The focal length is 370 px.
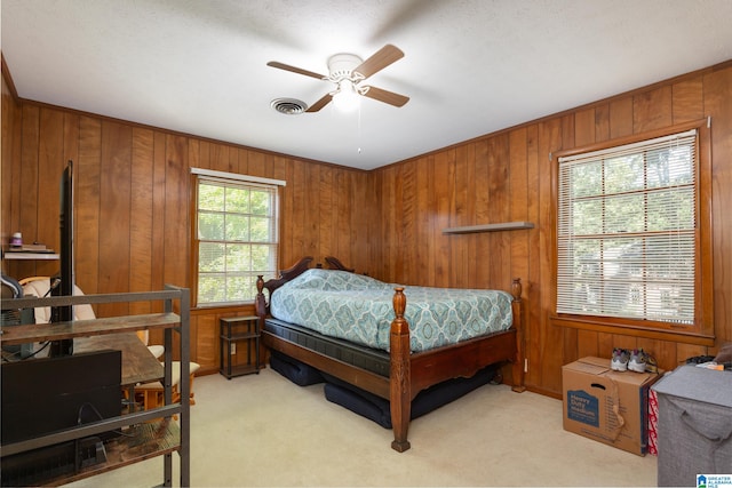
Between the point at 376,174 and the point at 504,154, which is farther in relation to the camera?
the point at 376,174

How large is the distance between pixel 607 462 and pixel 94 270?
4.32 m

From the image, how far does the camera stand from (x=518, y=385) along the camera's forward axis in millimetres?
3447

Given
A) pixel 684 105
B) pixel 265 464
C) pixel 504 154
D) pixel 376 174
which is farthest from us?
pixel 376 174

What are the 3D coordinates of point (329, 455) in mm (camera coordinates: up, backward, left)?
(-1363, -2354, 232)

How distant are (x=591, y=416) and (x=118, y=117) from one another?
4.68 metres

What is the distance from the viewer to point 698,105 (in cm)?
261

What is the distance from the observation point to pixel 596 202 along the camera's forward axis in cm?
311

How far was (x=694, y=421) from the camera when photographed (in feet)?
4.85

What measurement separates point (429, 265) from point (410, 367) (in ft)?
7.18

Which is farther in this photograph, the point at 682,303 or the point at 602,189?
the point at 602,189

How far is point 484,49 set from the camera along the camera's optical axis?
7.63ft

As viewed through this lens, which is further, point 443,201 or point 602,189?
point 443,201

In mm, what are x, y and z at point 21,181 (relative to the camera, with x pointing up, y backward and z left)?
(524, -3041, 2870)

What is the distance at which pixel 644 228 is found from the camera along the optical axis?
9.29ft

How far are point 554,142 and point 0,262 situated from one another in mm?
4350

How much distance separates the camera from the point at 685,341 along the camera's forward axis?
2.59 metres

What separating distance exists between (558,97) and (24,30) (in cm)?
369

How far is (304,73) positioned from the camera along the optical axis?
218cm

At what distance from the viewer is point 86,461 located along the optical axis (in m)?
1.28

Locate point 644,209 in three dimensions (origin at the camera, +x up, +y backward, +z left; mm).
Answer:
(266, -2836, -2162)

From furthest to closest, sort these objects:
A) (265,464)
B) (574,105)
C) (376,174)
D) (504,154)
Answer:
1. (376,174)
2. (504,154)
3. (574,105)
4. (265,464)

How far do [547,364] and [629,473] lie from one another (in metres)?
1.23
